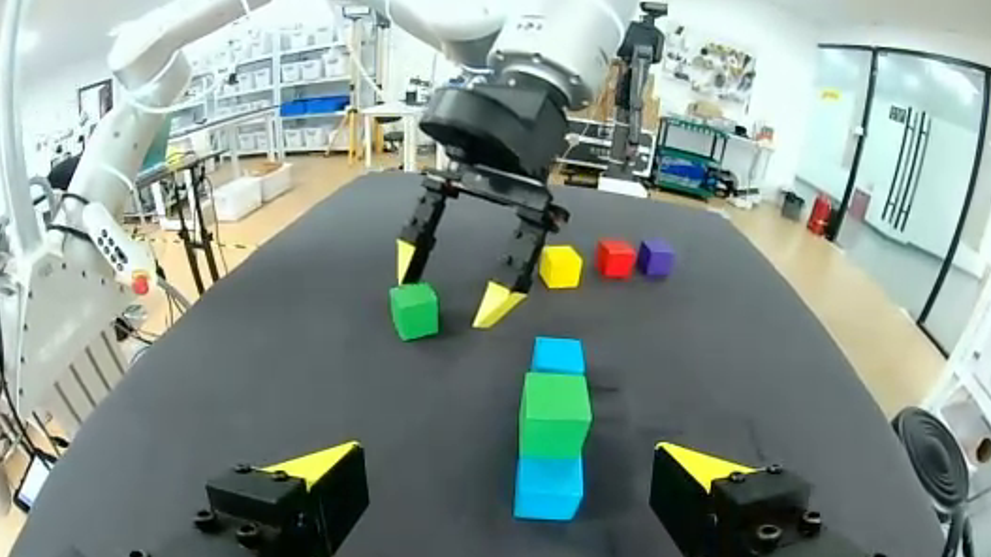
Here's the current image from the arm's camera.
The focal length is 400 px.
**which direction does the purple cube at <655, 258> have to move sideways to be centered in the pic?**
left

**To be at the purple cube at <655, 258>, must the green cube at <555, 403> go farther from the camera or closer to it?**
farther

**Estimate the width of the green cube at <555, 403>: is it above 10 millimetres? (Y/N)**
Y.

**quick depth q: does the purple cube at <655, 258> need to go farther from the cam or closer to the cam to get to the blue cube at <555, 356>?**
closer

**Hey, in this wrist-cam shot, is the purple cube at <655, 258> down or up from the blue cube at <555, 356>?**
up

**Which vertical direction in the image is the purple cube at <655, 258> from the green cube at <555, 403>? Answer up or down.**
up

